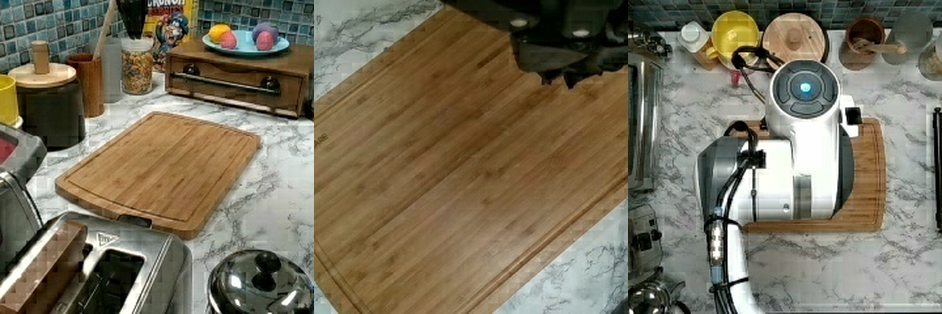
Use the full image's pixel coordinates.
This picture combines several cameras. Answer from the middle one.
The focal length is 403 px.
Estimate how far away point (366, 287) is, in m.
0.41
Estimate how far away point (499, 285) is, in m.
0.41
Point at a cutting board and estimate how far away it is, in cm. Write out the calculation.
Pixel: (467, 177)
Edge pixels: (390, 48), (550, 261)
Size in pixels = sqrt((550 - 390)^2 + (261 - 48)^2) = 266 px
True size ≈ 29.7 cm
Depth = focal length * true size / size in pixels = 403 * 29.7 / 266 = 45.0 cm
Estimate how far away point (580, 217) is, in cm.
42.3
